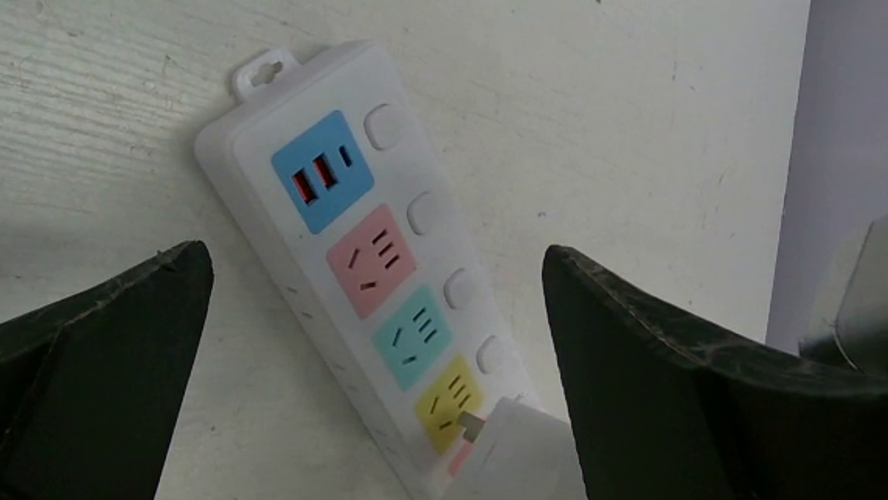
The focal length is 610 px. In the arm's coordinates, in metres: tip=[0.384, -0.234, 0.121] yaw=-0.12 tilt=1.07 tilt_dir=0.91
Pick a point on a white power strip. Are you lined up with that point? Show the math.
White power strip: at (323, 168)
Spot straight below the gripper: (197, 230)
Gap right in the image ~ 0.033 m
Gap up in the image ~ 0.023 m
Image right, in the arm's axes = (cos(yaw), sin(yaw)) = (cos(-0.12), sin(-0.12)) = (0.993, -0.120)
Image up, in the arm's axes = (-sin(yaw), cos(yaw)) = (0.120, 0.993)
Move = gap right * image right + gap up * image up = 0.033 * (0.993, -0.120) + 0.023 * (0.120, 0.993) = (0.036, 0.019) m
Target = tip + move = (0.384, -0.234) + (0.036, 0.019) = (0.420, -0.215) m
Length of the move = sqrt(0.036**2 + 0.019**2) = 0.041 m
Lined up (within 0.02 m)? 0.041 >= 0.02, so no
